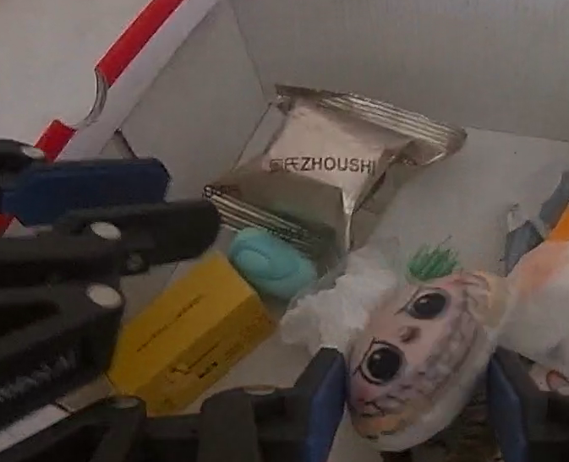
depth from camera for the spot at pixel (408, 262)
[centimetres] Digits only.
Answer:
27.2
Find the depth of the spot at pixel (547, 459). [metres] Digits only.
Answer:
0.090
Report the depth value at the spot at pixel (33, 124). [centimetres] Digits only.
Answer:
43.4
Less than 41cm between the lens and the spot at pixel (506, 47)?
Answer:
yep
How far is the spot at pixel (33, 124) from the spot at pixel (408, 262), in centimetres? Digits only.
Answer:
30.4
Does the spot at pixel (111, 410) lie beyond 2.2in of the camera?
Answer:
yep
